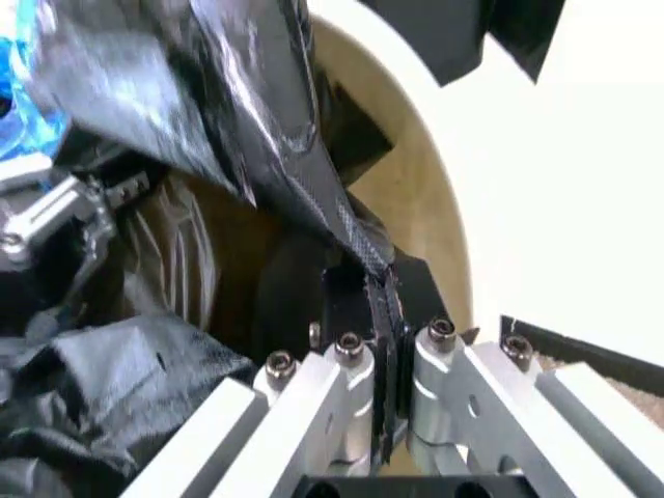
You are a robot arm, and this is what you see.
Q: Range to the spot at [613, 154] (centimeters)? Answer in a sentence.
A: The camera is 36.0 centimetres from the spot at [613, 154].
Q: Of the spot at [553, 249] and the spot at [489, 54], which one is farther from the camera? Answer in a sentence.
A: The spot at [553, 249] lies farther out.
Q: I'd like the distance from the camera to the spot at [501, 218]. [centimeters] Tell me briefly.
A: Approximately 46.9 centimetres.
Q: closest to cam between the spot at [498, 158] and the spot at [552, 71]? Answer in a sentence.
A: The spot at [552, 71] is closer.
